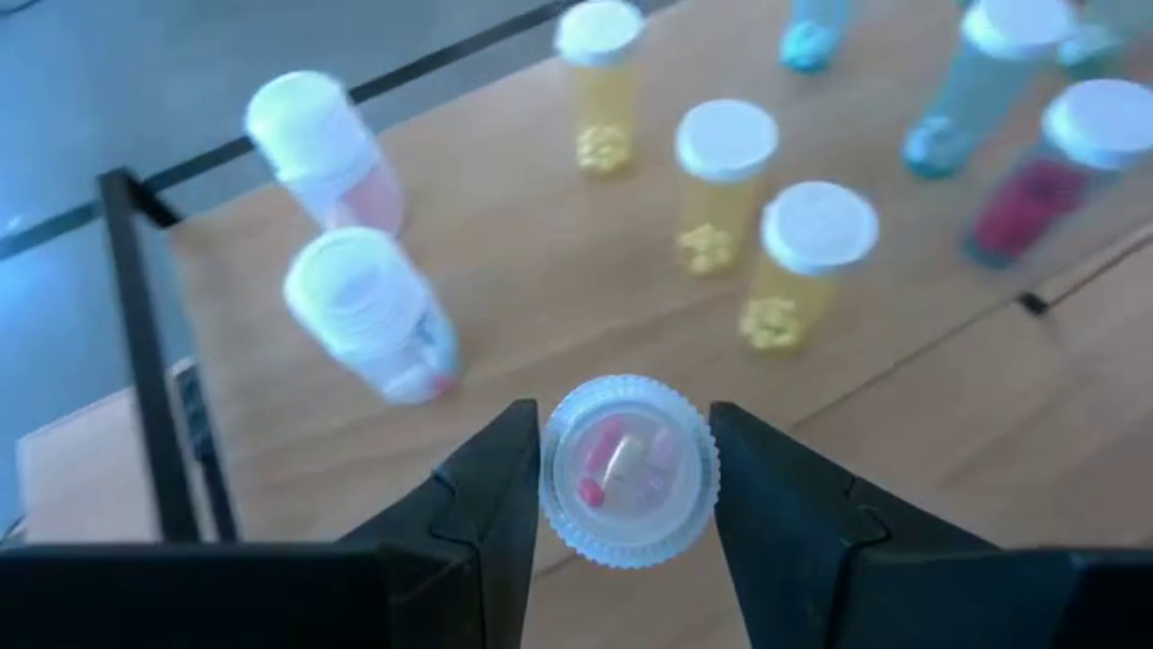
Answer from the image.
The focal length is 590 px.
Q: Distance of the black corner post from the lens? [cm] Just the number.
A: 18.2
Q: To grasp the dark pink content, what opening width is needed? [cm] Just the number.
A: 2.1
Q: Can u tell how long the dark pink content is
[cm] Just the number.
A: 4.2
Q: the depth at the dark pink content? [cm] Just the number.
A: 17.2
